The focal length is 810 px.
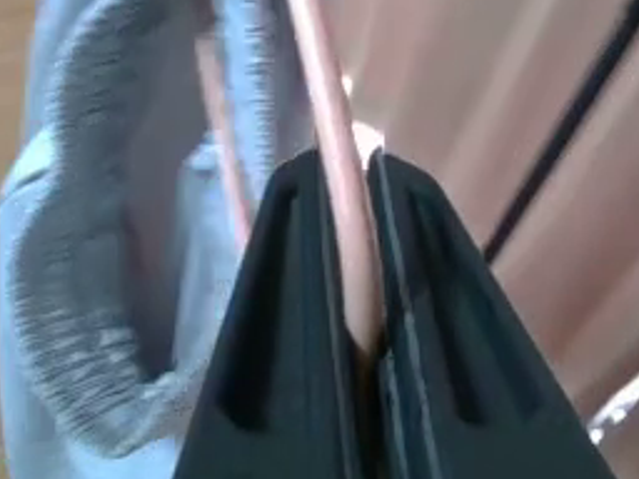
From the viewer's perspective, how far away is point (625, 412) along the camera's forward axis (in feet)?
3.187

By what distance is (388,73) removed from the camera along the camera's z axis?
120.8cm

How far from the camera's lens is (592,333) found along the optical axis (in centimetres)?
100.3

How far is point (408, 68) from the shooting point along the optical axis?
1.160m

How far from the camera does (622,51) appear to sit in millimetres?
771

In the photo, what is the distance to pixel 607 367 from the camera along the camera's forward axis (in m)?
0.995
